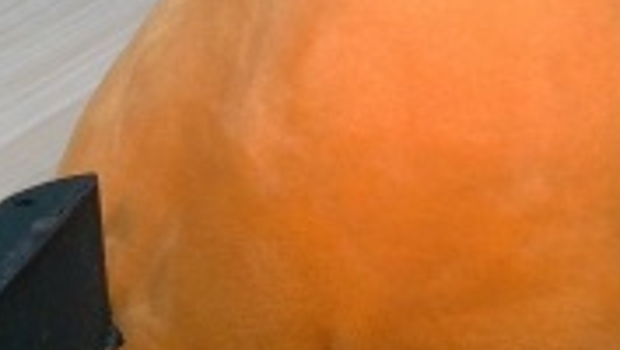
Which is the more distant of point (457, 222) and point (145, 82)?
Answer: Point (145, 82).
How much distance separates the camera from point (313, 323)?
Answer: 8.2 cm.
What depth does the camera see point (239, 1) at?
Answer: 9.7 cm.
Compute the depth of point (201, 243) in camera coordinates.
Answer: 8.9 cm.
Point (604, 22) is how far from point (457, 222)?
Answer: 3.0 cm.
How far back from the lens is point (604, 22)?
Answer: 8.7 cm.
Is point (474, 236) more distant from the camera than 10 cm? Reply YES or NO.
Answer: NO.
